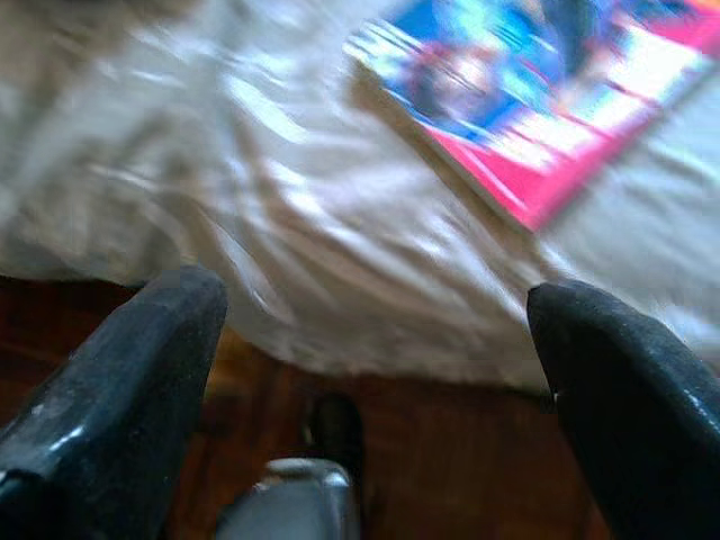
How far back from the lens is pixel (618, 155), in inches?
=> 10.2 inches
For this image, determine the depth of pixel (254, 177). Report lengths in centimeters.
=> 26.6 centimeters
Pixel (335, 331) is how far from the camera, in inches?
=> 12.6 inches
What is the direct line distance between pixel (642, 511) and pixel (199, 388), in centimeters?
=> 7.6 centimeters
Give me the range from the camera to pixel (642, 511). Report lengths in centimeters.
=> 6.8 centimeters
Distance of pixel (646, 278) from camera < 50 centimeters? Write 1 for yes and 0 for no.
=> 1
